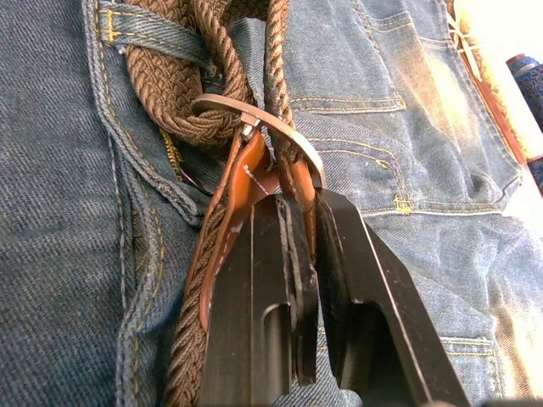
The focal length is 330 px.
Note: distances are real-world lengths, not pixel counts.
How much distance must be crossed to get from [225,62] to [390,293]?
0.082 m

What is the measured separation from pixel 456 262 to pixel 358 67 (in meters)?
0.157

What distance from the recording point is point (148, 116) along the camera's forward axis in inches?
4.40

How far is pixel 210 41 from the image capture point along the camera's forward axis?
0.109 metres

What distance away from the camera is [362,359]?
63 mm

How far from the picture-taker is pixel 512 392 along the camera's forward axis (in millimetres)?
228

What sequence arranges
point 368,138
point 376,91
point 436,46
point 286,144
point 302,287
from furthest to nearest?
point 436,46 > point 376,91 > point 368,138 > point 286,144 > point 302,287

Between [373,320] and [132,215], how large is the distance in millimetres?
76

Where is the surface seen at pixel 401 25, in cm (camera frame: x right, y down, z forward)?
(12.3, -16.6, 31.3)

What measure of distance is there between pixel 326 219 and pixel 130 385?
64mm

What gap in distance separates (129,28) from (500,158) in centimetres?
43.4

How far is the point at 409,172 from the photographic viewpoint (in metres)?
0.227

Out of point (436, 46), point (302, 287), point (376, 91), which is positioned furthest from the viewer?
point (436, 46)

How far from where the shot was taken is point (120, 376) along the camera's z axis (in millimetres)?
82

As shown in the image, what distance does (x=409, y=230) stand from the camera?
8.18 inches

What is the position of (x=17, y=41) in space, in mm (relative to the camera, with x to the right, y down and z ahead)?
(-80, -50, 104)

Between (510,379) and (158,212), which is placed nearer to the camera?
(158,212)

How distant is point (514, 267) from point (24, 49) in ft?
1.203

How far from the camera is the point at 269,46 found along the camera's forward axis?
0.099 meters

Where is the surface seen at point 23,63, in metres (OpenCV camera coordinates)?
(-0.078, -0.043, 0.103)

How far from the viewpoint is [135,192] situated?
0.101m

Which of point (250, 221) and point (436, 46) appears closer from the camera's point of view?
point (250, 221)

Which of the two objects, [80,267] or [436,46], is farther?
[436,46]
